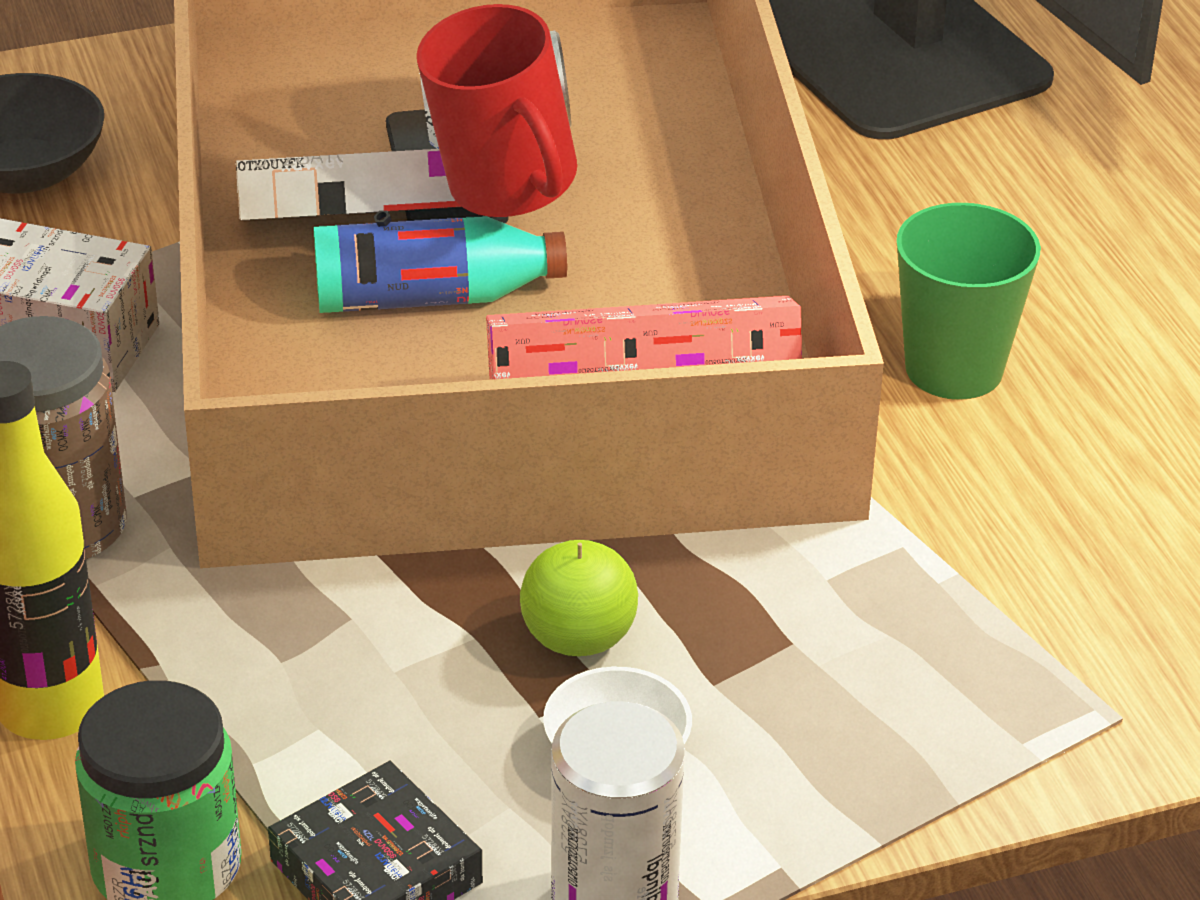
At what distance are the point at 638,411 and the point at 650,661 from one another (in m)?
0.144

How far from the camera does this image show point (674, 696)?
1.627 metres

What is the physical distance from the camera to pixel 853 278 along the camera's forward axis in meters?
1.761

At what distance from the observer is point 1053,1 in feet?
6.465

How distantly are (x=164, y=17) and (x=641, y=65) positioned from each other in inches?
59.87

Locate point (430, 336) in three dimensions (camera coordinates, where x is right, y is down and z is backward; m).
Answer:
(-0.109, -0.073, -1.903)

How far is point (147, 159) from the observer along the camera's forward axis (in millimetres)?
2064

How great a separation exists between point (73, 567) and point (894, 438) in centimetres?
54.1

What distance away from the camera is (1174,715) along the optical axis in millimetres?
1656

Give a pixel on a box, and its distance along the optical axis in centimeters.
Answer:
(342, 184), 191.5 centimeters

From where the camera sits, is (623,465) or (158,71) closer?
(623,465)

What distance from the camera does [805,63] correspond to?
2151mm

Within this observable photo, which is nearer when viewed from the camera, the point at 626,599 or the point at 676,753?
the point at 676,753

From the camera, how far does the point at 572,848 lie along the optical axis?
1474mm

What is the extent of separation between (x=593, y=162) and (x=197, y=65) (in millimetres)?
308

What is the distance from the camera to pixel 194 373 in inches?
66.29

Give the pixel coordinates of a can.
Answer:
(616, 804)

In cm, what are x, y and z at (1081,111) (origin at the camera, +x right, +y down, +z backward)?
(34.7, -24.4, -212.5)

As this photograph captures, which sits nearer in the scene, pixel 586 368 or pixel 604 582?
pixel 604 582
